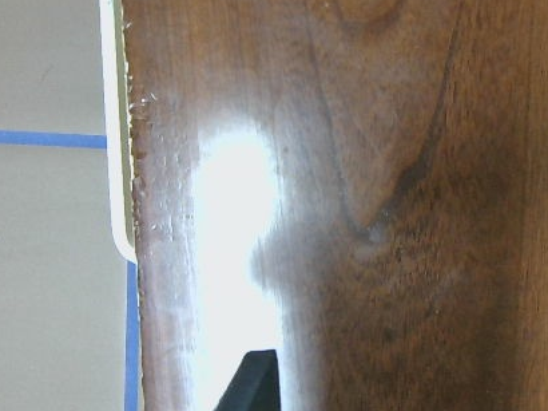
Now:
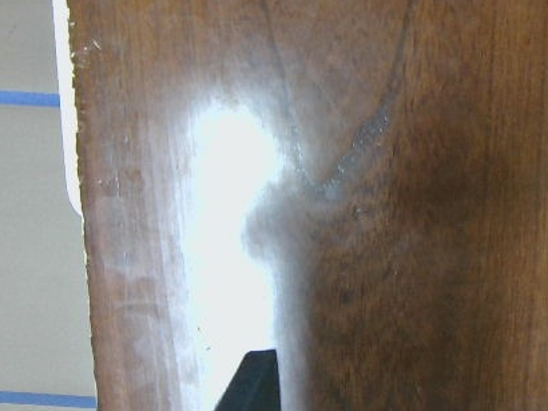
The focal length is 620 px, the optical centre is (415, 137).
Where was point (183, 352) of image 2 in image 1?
hidden
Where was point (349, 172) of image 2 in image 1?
[393, 215]
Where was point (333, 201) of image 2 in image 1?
[377, 243]
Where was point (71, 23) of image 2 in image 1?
[130, 76]
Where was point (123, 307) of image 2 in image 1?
[174, 348]
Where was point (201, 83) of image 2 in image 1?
[252, 132]
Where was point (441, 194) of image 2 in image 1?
[480, 236]
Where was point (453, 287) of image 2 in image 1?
[492, 325]
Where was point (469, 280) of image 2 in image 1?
[508, 318]
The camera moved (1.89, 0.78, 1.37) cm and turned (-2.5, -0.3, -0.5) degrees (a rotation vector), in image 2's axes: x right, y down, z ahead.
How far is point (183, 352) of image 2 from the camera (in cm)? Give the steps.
In image 1: hidden, so can't triangulate
Depth by eye ≈ 26.8 cm
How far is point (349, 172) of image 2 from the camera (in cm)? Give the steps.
In image 1: (393, 215)
Lens distortion: small
Without the rotation = (393, 215) rotated by (2.5, 0.3, 0.5) degrees = (396, 187)
Shift in x = 396 - 349 = 47 px
Pixels from centre = 396 - 415 = -19 px
Depth = (focal length · move right - pixels from centre · move ahead) / shift = (620 · 1.89 - (-19) · 1.37) / 47 = (1171.8 - (-26.03)) / 47 = 1197.83 / 47 = 25.5 cm
